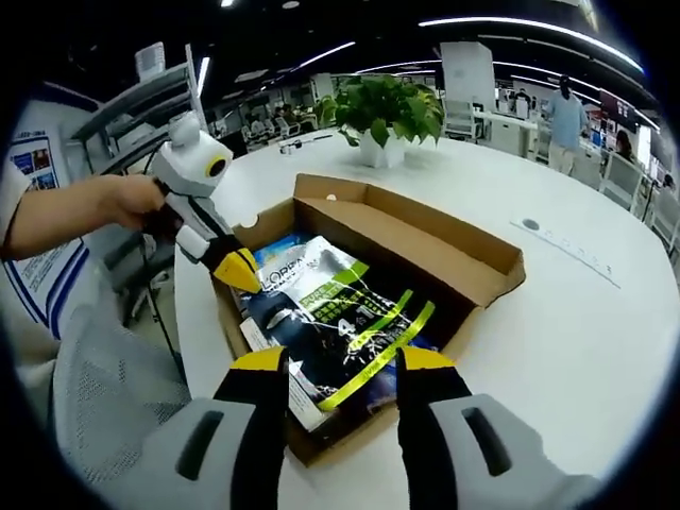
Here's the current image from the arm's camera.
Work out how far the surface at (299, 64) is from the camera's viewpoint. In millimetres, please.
4526 millimetres
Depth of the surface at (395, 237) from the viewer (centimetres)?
25.6 centimetres
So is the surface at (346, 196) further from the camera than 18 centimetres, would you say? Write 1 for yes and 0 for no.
1
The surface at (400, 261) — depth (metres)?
0.192 metres
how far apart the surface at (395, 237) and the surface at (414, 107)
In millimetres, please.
411 millimetres
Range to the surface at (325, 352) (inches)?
6.0 inches
